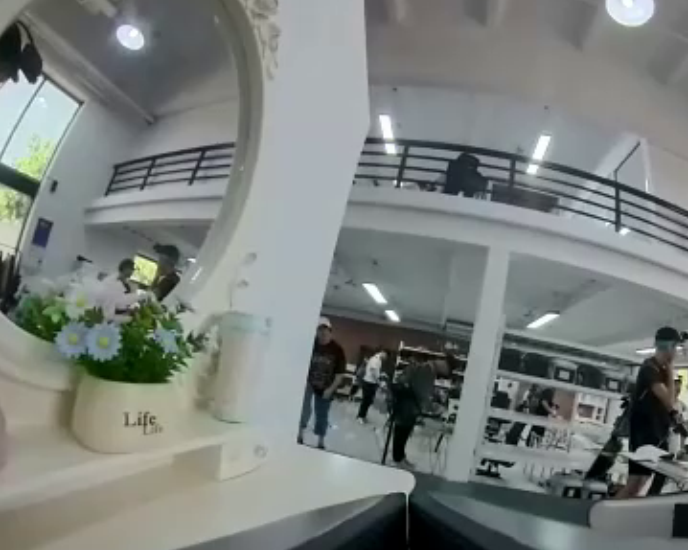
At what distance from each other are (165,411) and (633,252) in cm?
364.9

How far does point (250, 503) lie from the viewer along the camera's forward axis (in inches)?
13.38

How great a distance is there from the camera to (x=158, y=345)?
0.297m

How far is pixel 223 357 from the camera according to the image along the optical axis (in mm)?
477

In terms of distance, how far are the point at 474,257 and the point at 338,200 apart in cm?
232.2

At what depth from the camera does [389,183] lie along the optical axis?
3.367 metres

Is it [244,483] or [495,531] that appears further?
[244,483]

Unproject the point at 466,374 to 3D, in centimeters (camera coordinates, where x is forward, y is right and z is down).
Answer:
(234.3, 110.4, 88.2)

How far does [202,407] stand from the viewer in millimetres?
475

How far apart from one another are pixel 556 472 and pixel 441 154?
3941mm

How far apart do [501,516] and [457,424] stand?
2.705 meters

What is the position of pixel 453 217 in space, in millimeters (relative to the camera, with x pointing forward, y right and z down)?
(2826, 1066, -613)

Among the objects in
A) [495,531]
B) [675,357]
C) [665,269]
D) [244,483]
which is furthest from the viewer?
[665,269]

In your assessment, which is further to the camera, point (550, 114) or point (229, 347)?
point (550, 114)

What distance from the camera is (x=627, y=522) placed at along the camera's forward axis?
0.070m

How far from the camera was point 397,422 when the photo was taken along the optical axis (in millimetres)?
2749

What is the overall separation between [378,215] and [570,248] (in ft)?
6.516

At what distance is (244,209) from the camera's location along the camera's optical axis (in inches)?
22.47

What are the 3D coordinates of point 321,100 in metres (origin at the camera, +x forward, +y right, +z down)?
(0.807, -0.077, -0.489)

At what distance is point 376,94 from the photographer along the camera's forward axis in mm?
4053

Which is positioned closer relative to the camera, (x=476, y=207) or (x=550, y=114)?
(x=476, y=207)

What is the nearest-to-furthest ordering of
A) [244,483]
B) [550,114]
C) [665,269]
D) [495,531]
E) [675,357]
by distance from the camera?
[495,531]
[244,483]
[675,357]
[665,269]
[550,114]

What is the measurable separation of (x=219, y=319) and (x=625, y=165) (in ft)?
16.957
